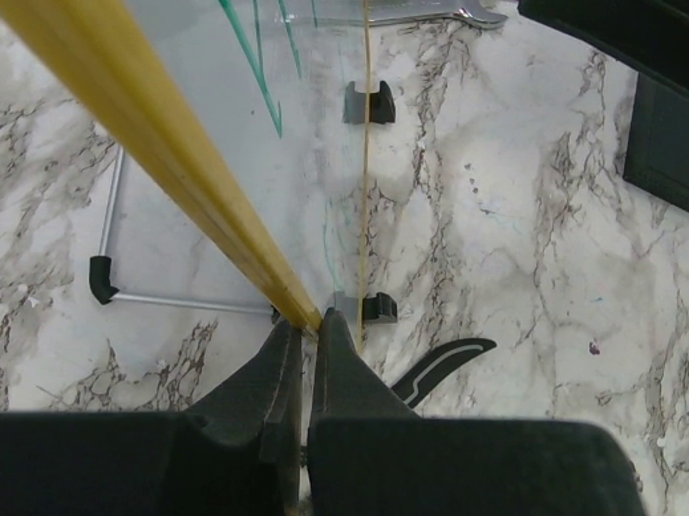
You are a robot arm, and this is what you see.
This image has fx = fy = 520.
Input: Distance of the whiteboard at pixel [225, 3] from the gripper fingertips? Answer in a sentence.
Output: Measured at the fingertips, my distance to the whiteboard at pixel [225, 3] is 0.089 meters.
